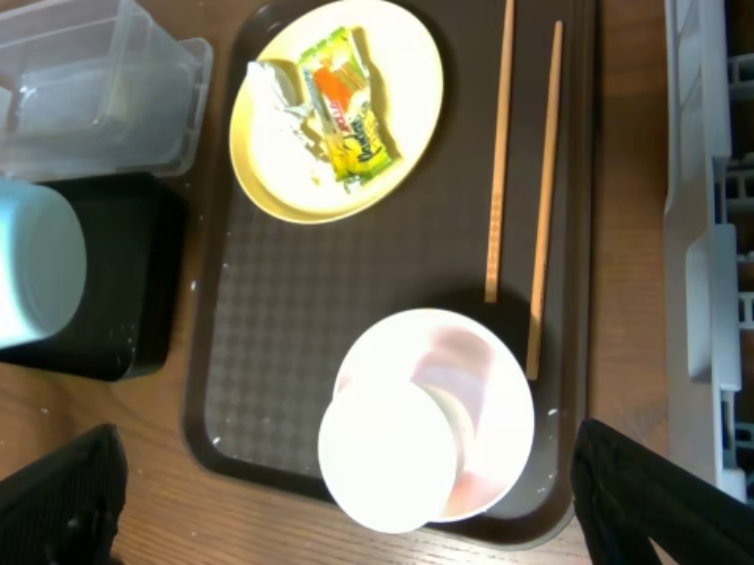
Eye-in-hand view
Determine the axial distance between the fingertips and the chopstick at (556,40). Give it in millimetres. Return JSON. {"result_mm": 301}
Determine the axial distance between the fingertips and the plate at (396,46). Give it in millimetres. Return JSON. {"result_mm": 352}
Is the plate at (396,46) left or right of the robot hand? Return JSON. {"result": "right"}
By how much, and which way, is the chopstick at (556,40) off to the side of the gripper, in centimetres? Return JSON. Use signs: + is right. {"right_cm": 14}
